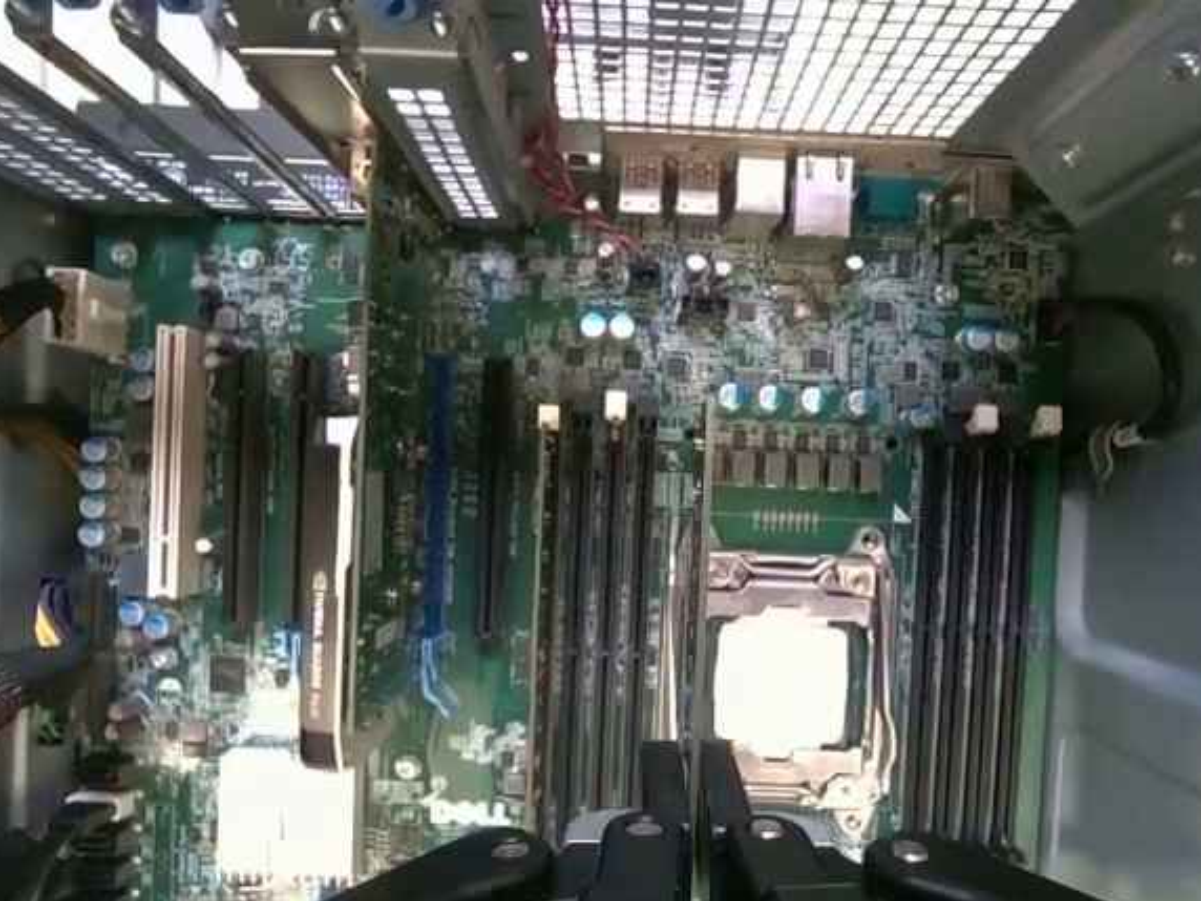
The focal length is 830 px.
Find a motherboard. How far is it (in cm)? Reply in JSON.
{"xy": [460, 515], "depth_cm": 27.2}
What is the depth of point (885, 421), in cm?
27.1
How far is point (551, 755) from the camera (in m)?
0.270
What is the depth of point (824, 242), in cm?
24.8
